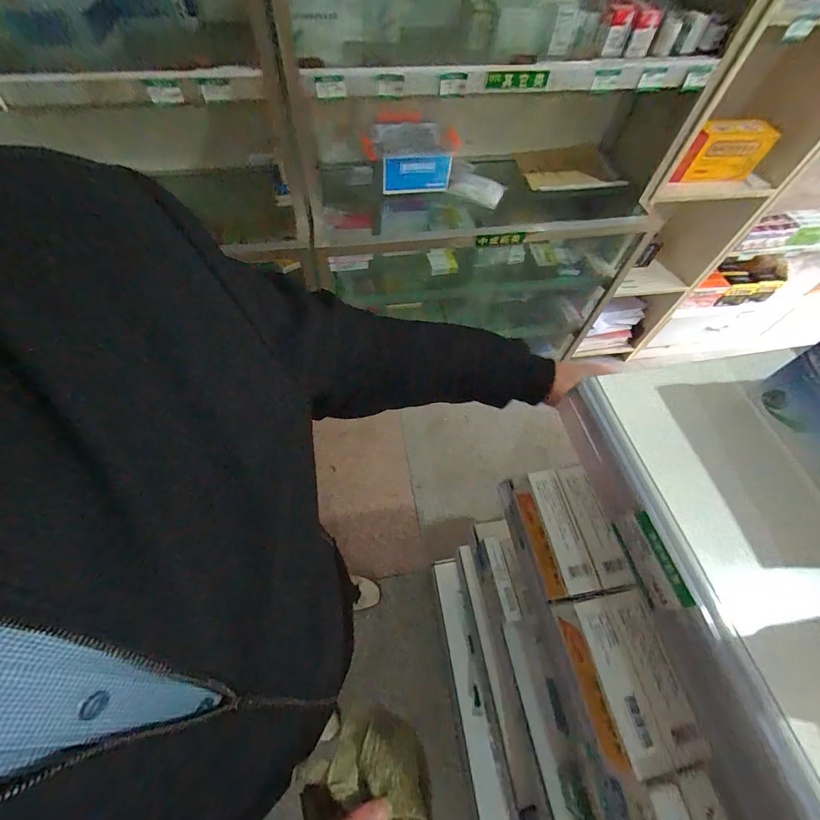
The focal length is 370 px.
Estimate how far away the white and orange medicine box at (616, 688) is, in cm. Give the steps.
Edges: (575, 601), (644, 779)
Real span ≈ 18.9 cm
Span in the image = √((644 − 575)² + (779 − 601)²) = 191 px
Distance from the camera = focal length × real span ÷ span in the image = 370 × 18.9 ÷ 191 = 36.6 cm
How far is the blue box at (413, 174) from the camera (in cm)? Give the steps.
Edges: (382, 176), (451, 171)
Real span ≈ 19.0 cm
Span in the image = √((451 − 382)² + (176 − 171)²) = 69 px
Distance from the camera = focal length × real span ÷ span in the image = 370 × 19.0 ÷ 69 = 101.9 cm
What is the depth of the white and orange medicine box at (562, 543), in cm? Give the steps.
Edges: (534, 473), (577, 597)
Real span ≈ 15.7 cm
Span in the image = √((577 − 534)² + (597 − 473)²) = 131 px
Distance from the camera = focal length × real span ÷ span in the image = 370 × 15.7 ÷ 131 = 44.3 cm
